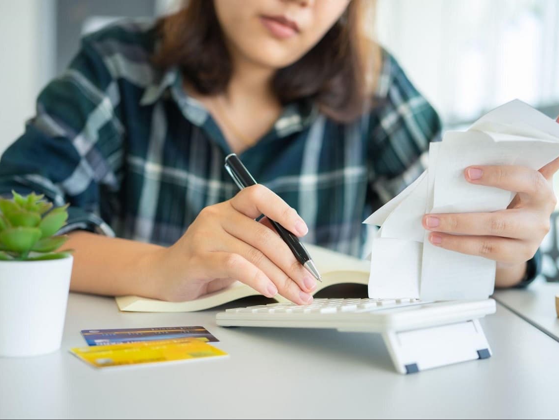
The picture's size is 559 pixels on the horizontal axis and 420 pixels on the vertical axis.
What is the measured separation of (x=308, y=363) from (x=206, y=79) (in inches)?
32.9

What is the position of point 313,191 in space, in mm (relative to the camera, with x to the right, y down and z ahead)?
(70, -39, 1286)

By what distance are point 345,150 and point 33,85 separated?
2.81 m

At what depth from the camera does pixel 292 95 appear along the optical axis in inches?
50.1

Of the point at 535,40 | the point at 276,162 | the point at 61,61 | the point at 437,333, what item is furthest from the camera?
the point at 61,61

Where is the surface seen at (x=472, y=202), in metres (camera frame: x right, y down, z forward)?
(0.20, -0.01, 0.63)

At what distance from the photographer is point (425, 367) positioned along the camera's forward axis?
497 mm

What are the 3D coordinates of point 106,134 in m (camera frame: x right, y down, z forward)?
(-0.32, -0.14, 1.12)

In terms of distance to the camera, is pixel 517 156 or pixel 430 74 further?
pixel 430 74

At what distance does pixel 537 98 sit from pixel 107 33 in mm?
2473

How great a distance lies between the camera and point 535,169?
0.64m

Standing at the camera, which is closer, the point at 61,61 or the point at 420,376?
the point at 420,376

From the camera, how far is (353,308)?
522 millimetres

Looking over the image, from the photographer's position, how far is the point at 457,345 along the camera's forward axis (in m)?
0.53

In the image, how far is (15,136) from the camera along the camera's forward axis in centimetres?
349

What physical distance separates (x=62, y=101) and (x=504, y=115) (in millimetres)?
784

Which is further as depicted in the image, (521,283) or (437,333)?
(521,283)

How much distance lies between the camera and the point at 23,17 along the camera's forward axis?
3494 millimetres

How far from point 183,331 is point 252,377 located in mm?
147

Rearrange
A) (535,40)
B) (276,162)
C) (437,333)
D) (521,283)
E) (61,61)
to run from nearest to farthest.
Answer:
1. (437,333)
2. (521,283)
3. (276,162)
4. (535,40)
5. (61,61)

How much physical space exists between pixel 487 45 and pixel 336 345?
339 cm

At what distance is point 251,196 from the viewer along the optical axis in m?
0.64

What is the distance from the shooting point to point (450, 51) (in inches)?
157
